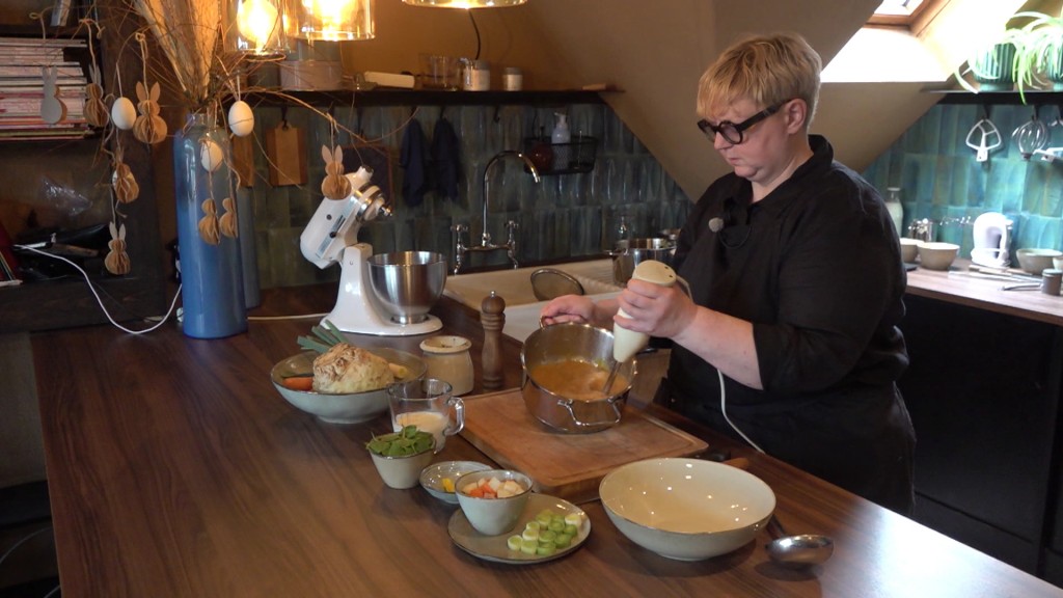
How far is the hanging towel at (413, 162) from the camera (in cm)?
297.7
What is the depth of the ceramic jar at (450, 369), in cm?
182.9
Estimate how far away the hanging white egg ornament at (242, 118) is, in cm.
204.1
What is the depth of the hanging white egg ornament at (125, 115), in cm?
201.2
